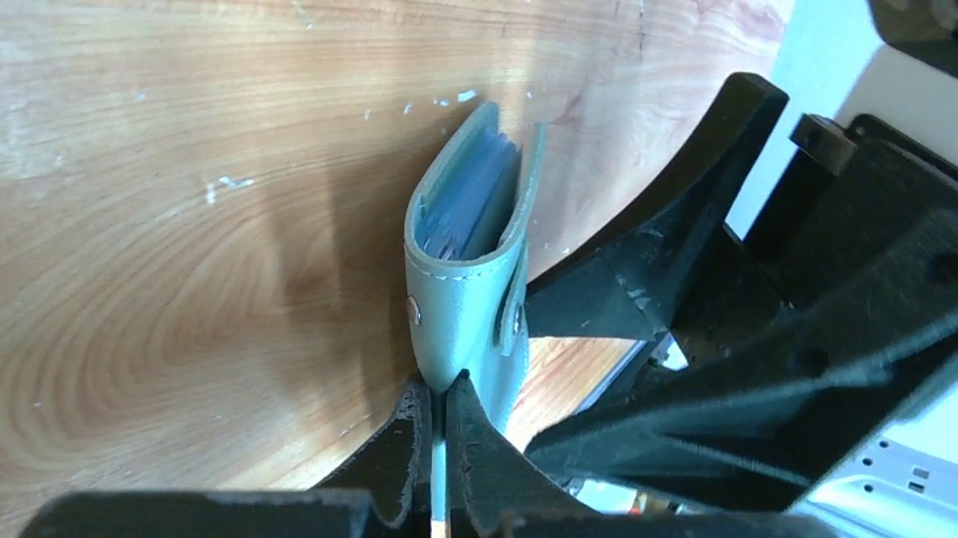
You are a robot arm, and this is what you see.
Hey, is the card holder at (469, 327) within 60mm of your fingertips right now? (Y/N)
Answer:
Y
